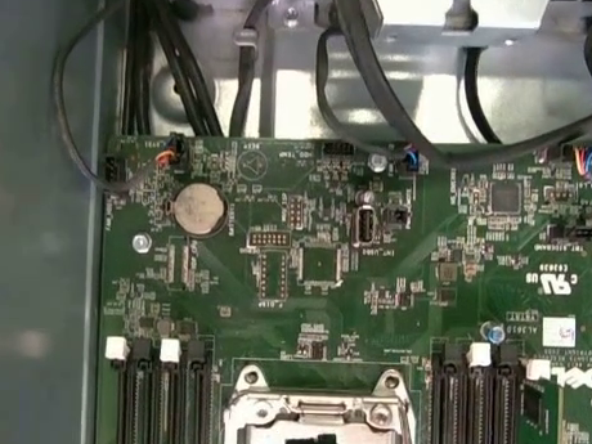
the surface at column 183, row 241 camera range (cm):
20.6
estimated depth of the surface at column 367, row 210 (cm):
19.5
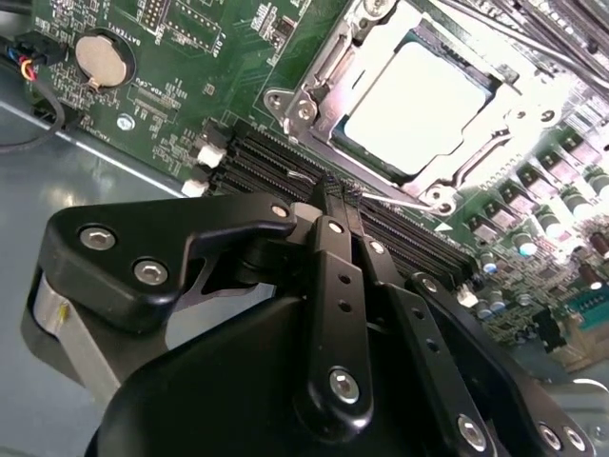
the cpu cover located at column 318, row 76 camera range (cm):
14.2
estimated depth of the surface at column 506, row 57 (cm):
13.6
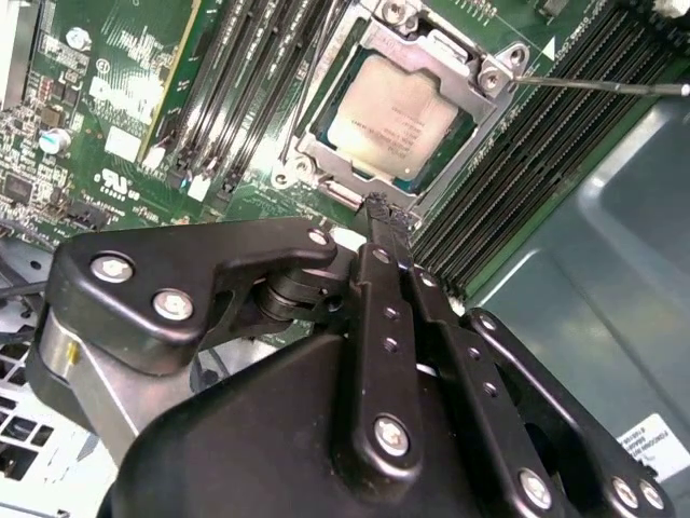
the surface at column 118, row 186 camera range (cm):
19.6
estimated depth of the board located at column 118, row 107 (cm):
17.6
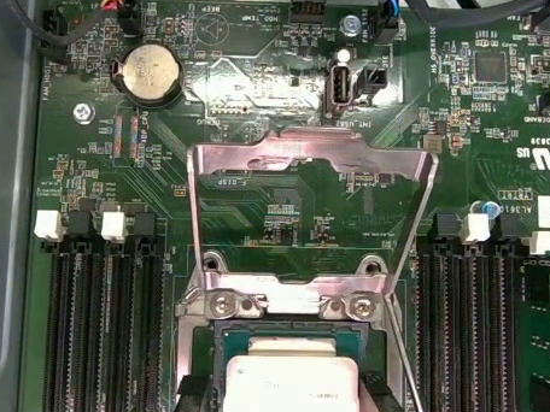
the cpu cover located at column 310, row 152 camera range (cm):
16.9
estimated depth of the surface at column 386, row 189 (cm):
17.0
